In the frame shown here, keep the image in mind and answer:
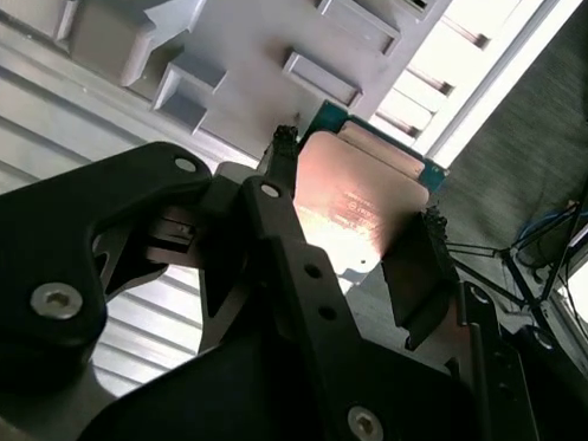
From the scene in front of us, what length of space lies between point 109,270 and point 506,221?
4.766 feet

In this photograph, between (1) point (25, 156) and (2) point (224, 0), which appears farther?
(1) point (25, 156)

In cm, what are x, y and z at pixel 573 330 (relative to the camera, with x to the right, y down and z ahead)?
(64.7, 25.5, 104.7)

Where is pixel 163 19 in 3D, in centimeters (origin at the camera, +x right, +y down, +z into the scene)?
(-6.8, -10.6, 25.1)

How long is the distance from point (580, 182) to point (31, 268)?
1492mm

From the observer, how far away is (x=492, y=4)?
313 mm

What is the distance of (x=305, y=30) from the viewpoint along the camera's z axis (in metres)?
0.324

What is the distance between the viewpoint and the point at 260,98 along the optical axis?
35.1 centimetres

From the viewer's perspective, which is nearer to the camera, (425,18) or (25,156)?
(425,18)

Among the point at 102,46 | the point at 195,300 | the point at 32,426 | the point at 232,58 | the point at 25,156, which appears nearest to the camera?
the point at 32,426

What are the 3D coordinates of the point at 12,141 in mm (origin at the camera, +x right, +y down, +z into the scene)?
(-227, -64, 389)

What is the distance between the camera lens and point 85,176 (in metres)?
0.089

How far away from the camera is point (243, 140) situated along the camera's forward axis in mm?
370

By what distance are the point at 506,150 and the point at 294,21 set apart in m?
1.104

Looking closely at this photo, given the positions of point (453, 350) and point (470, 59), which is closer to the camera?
point (453, 350)

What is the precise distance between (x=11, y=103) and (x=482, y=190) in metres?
1.223

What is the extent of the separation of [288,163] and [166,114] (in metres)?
0.220

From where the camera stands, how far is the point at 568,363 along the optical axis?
0.336 ft

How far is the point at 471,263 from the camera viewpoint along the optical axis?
4.452 ft

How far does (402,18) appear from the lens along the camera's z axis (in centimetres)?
31.5

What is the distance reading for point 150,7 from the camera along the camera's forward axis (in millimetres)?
220

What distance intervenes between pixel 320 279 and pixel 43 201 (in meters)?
0.048

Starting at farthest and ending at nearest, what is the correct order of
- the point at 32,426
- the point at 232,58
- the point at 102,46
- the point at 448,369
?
1. the point at 232,58
2. the point at 102,46
3. the point at 448,369
4. the point at 32,426
